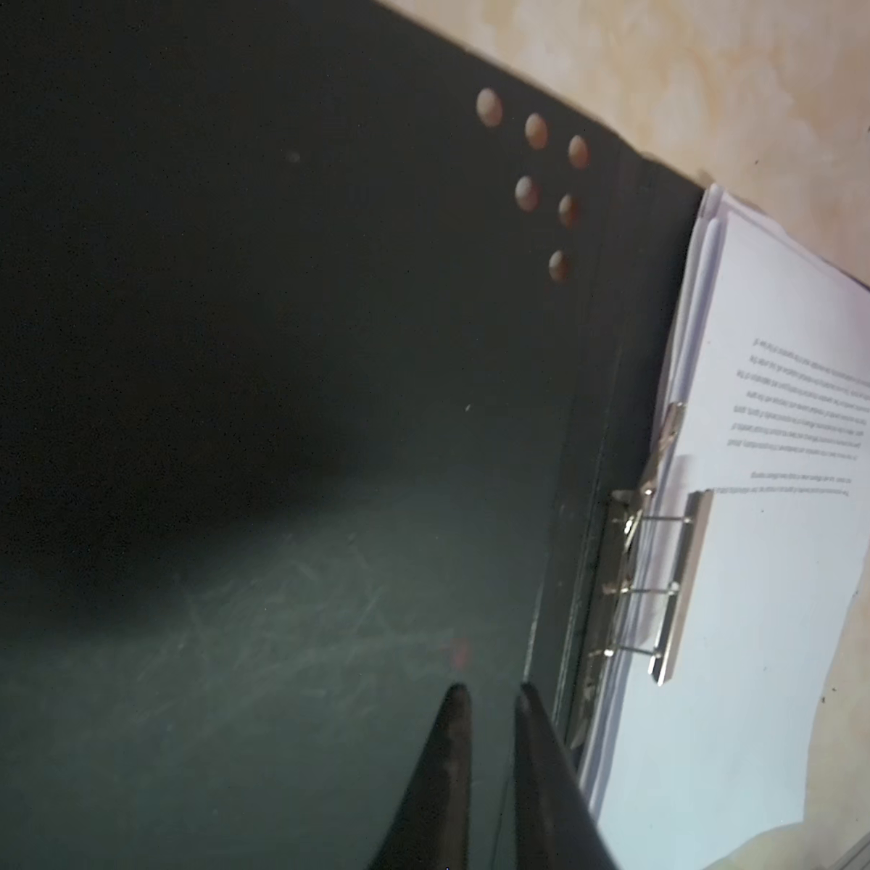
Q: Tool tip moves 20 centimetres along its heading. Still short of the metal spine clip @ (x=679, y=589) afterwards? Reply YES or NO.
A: NO
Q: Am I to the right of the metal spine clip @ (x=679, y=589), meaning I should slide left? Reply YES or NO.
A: NO
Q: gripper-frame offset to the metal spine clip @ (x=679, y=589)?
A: right 8.1 centimetres / down 6.0 centimetres / forward 9.6 centimetres
